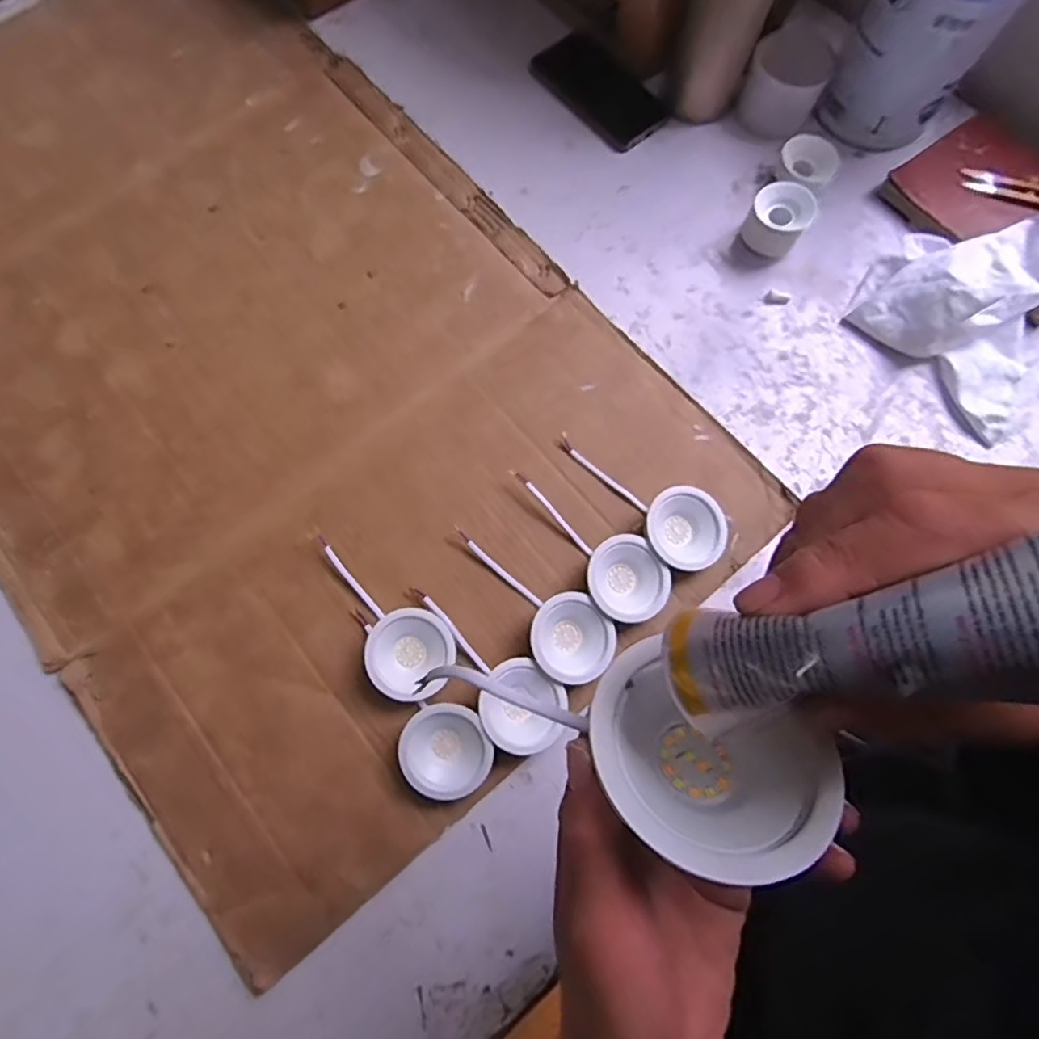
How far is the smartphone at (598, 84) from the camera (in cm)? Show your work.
Opposite edges: (550, 46), (648, 136)
Actual size parallel to the image plane ≈ 15.4 cm
Size in pixels = √((648 - 550)² + (136 - 46)²) = 133 px
Focal length ≈ 630 px
Depth = focal length × actual size / size in pixels = 630 × 15.4 / 133 = 72.9 cm
